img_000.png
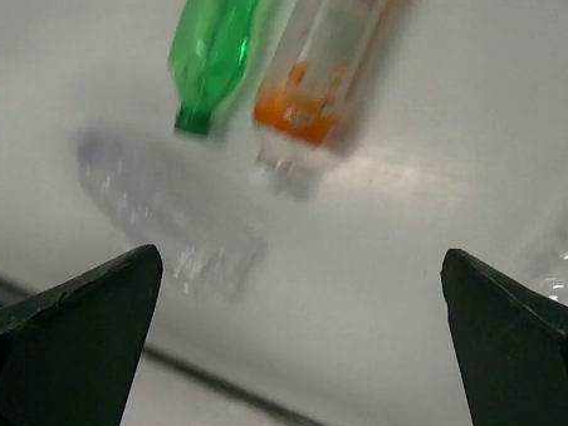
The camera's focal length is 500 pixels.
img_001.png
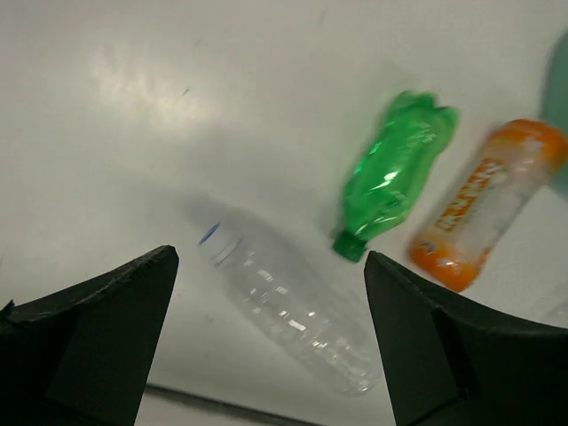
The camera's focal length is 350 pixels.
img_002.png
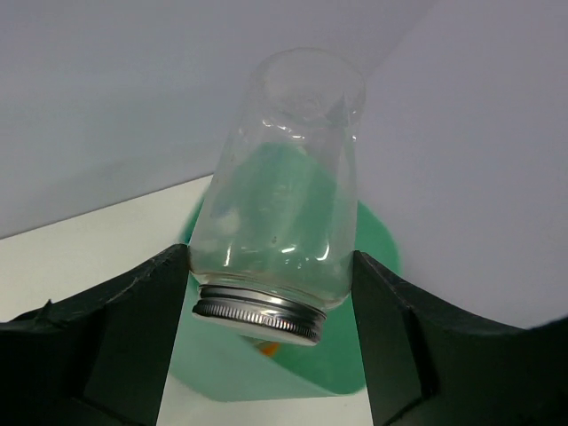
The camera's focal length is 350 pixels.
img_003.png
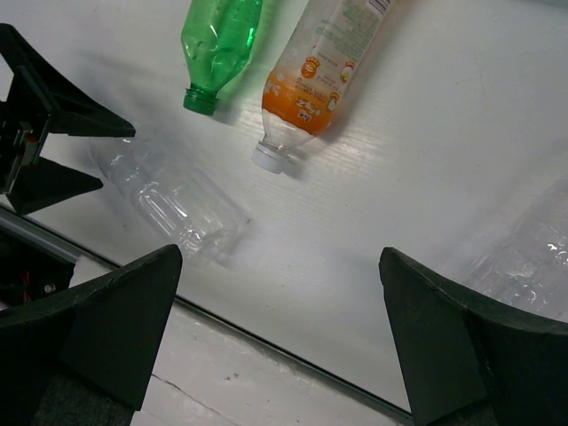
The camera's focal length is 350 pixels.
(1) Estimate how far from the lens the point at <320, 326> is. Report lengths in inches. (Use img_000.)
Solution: 15 inches
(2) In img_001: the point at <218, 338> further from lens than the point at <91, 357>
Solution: Yes
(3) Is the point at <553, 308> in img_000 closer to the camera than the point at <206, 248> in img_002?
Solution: Yes
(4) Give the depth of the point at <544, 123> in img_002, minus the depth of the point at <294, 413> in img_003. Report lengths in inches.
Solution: 7 inches
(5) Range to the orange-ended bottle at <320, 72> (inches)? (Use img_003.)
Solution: 10 inches
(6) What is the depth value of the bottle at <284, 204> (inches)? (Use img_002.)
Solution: 5 inches
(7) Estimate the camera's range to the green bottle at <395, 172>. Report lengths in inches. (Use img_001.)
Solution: 12 inches
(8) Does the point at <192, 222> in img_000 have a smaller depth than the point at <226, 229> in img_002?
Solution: No
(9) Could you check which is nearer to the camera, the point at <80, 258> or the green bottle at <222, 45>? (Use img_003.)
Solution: The green bottle at <222, 45>
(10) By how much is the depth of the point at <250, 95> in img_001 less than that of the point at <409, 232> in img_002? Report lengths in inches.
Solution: 17 inches
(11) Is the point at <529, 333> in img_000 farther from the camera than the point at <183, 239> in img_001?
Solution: No
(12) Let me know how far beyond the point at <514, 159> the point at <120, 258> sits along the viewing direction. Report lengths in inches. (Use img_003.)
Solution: 5 inches
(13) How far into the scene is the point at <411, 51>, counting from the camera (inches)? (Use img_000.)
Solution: 14 inches
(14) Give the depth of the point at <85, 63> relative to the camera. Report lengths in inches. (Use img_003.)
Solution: 16 inches
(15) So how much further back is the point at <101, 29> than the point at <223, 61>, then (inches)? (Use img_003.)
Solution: 3 inches
